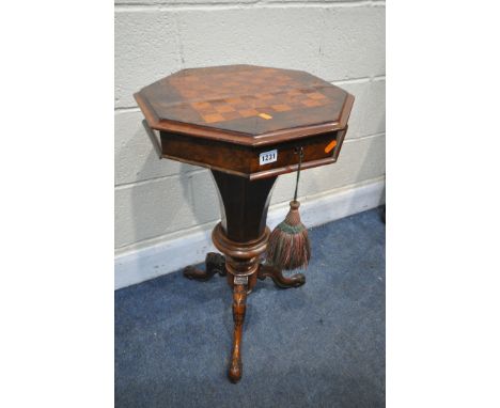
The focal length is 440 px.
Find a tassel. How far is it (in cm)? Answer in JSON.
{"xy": [290, 237], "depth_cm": 103.7}
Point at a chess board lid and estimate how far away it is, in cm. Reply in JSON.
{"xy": [245, 104], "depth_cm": 88.5}
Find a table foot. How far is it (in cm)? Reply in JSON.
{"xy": [237, 332], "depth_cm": 118.3}
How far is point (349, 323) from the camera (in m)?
1.327
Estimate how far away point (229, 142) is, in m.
0.797
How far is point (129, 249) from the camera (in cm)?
137.7
